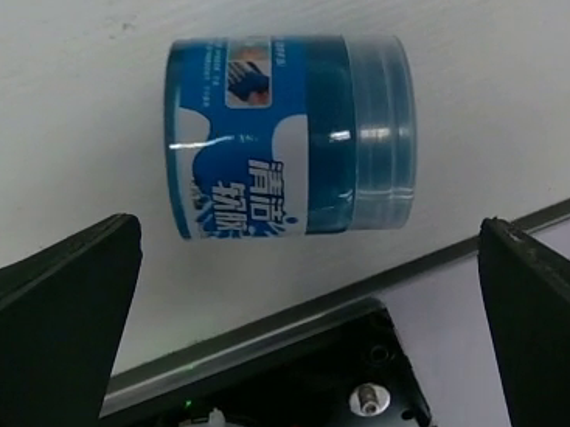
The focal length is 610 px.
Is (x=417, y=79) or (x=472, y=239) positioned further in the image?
(x=472, y=239)

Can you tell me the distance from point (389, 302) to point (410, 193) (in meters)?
0.097

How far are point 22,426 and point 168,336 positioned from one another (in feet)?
0.573

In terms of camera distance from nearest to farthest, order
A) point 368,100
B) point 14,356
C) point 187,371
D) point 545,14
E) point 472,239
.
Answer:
point 14,356 < point 368,100 < point 545,14 < point 472,239 < point 187,371

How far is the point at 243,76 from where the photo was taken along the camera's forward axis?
0.169 metres

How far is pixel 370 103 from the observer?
17.1 centimetres

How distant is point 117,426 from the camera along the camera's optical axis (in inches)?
11.42

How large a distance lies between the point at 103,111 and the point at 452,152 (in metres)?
0.135

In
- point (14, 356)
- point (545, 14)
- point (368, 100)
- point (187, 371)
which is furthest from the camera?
point (187, 371)

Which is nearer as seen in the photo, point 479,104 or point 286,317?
point 479,104

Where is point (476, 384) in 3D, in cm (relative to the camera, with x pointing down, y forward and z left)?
(8.1, 29.2, -9.1)

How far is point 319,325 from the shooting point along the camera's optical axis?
27.2cm

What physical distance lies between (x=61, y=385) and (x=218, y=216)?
73mm

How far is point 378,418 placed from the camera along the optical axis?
0.963 feet

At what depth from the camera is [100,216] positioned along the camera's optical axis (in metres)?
0.246

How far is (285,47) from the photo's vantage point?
17.8 cm

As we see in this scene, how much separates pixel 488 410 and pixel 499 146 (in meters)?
0.138

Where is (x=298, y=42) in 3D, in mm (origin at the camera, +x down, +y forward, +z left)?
(-52, 181, -4)

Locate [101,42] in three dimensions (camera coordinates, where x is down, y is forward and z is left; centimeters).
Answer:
(-6.0, 21.4, 6.4)

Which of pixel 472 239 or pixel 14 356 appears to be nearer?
pixel 14 356

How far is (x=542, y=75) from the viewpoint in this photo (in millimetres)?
226

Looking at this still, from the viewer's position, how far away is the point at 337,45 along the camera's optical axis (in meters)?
0.181

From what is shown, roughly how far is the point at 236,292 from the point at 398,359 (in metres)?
0.079
